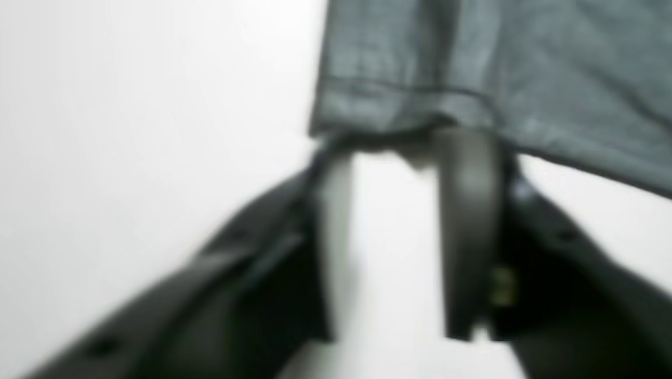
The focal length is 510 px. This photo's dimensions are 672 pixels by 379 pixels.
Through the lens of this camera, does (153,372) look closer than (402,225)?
Yes

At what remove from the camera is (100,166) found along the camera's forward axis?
0.15 m

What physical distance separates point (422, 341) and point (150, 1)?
0.460ft

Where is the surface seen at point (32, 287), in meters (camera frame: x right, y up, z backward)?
(-0.084, -0.028, -0.155)

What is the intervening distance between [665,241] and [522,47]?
0.365ft

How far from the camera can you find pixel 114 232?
0.509 ft

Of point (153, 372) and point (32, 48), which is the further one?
point (32, 48)

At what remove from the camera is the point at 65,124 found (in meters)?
0.14

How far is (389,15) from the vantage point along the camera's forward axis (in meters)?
0.14

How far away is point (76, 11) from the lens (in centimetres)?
13.9

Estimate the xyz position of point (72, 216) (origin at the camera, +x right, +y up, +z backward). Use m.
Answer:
(-0.072, -0.008, -0.152)

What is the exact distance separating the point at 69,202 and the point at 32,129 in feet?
0.07

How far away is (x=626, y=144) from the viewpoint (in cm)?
18.0

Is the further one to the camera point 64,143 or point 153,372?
point 64,143

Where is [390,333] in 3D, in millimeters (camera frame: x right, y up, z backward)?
(21, -52, -182)

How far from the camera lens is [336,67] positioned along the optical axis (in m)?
0.14

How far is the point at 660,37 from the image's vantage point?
17.2cm

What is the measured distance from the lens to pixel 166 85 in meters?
0.15

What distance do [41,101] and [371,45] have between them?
3.47 inches

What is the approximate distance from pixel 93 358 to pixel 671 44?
0.20 m

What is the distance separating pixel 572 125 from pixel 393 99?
0.247 feet
